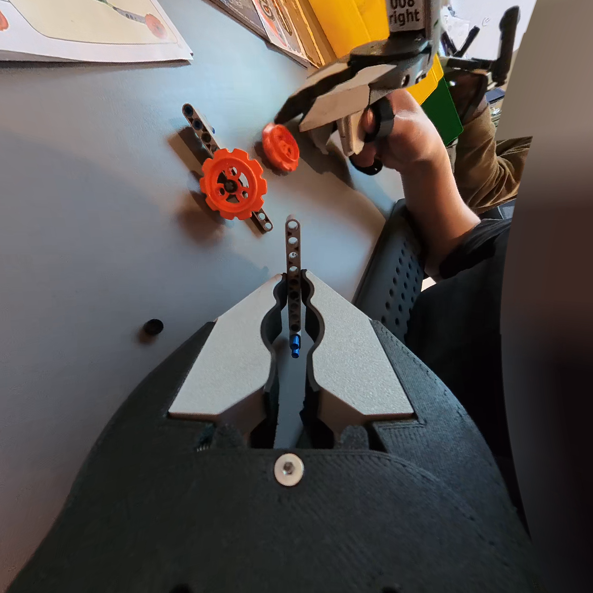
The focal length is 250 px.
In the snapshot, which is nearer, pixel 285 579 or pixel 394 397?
pixel 285 579

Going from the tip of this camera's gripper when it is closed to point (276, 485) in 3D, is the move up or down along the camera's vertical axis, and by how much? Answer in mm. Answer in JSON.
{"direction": "down", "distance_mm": 51}

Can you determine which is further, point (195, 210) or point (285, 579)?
point (195, 210)

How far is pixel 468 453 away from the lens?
0.056 metres

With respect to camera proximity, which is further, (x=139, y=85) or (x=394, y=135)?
(x=394, y=135)

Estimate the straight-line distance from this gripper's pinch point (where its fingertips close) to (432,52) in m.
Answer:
0.286

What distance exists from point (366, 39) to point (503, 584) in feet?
1.708

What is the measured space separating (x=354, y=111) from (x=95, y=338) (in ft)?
0.787

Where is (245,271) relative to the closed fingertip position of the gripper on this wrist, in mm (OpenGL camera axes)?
(-34, 2, -14)

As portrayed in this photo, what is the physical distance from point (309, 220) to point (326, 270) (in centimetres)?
5.0

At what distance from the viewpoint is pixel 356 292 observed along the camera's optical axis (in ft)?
0.864

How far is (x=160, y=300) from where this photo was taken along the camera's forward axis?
4.94 inches

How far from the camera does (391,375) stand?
0.074 metres

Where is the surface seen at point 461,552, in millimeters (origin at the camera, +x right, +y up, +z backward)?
(27, -41, -40)

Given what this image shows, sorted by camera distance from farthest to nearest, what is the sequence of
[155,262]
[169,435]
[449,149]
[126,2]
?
[449,149] → [126,2] → [155,262] → [169,435]

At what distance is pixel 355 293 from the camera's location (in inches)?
10.27

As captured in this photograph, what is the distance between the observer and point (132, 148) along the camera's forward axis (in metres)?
0.133

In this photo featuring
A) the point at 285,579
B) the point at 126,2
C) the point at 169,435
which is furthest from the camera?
the point at 126,2

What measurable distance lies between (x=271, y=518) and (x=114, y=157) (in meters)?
0.162

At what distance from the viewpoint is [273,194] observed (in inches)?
8.12

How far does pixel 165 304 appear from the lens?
0.127 m

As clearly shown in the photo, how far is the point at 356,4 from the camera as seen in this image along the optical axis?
0.336 metres

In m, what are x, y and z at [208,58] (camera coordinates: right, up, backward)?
(-0.067, 0.181, -0.190)

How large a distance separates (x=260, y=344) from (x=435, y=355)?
235 mm

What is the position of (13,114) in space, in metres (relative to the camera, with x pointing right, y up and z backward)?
(-0.116, 0.074, -0.102)

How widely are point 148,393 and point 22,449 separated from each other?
5.8cm

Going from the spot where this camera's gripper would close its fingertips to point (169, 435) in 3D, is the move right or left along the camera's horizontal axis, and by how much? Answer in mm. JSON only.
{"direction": "left", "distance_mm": 30}
